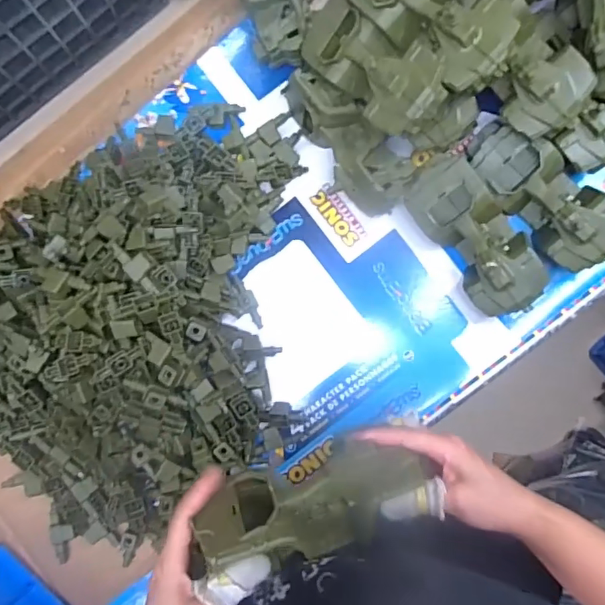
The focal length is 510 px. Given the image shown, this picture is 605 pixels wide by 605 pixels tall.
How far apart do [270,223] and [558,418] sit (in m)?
1.116

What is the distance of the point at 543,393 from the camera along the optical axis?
1.376 meters

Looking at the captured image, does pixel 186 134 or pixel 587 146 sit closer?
pixel 587 146

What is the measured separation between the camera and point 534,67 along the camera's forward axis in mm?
483

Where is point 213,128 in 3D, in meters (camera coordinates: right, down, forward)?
(-0.105, -0.205, 0.610)

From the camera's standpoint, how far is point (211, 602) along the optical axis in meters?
0.337

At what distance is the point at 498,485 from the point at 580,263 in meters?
0.297

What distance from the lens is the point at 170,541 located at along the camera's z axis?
355 millimetres

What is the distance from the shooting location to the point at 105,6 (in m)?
0.561

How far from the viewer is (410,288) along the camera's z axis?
600 mm

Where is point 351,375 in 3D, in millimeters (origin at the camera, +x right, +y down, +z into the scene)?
(57, 86, 591)

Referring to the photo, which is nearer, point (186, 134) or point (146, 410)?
point (146, 410)

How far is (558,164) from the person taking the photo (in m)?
0.549

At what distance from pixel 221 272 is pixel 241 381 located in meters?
0.132

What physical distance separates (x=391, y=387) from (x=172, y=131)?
0.401 meters

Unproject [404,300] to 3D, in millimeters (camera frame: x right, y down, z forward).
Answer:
(120, -1, 598)

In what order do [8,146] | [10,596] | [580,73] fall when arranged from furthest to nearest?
[8,146]
[10,596]
[580,73]

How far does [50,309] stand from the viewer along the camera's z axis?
0.528 meters

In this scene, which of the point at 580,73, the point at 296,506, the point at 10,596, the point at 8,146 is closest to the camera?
the point at 296,506

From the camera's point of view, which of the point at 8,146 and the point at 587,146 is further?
the point at 8,146

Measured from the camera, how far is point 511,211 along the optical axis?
1.851ft

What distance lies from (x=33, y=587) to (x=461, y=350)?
558 mm

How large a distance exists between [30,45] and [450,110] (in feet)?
1.448
